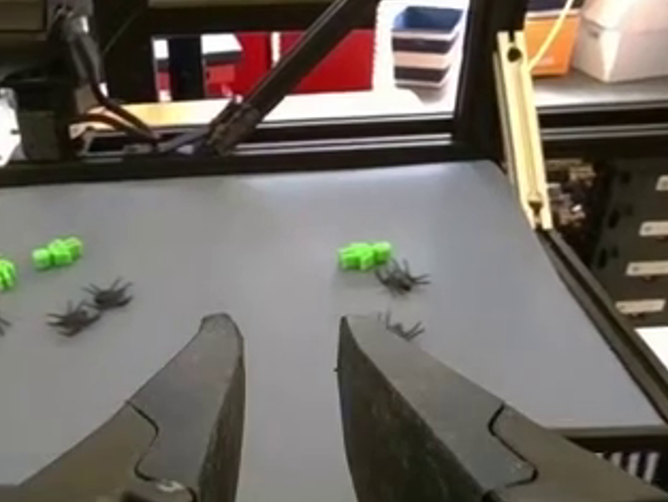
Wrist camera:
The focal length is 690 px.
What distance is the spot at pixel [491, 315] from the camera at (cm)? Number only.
44.3

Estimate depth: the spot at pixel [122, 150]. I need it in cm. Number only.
57.9

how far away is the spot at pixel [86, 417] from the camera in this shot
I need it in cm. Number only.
35.1

